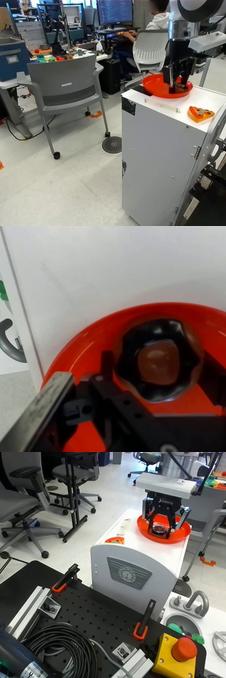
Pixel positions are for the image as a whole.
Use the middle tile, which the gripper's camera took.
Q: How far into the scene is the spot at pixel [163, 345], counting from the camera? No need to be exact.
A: 14 cm
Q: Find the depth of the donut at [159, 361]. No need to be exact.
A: 14 cm
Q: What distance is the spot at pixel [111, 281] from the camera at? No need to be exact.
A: 17 cm
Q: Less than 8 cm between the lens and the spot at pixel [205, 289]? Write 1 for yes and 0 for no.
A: 0
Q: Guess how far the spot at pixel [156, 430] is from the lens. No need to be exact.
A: 8 cm
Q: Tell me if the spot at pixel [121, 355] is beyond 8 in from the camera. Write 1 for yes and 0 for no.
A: 0
